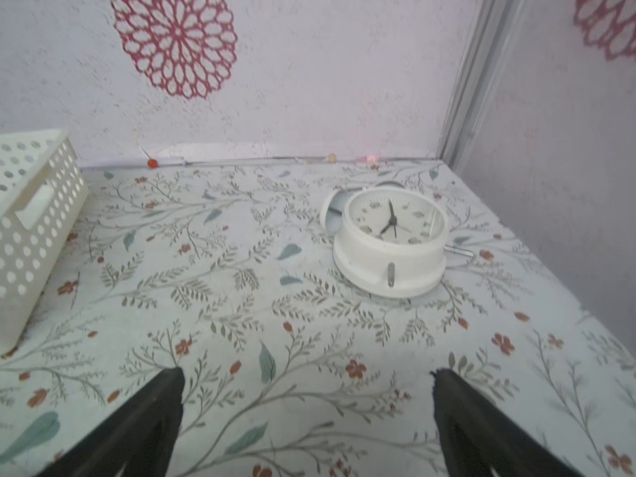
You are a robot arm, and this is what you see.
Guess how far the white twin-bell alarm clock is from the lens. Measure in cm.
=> 27.3
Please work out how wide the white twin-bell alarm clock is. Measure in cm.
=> 10.0
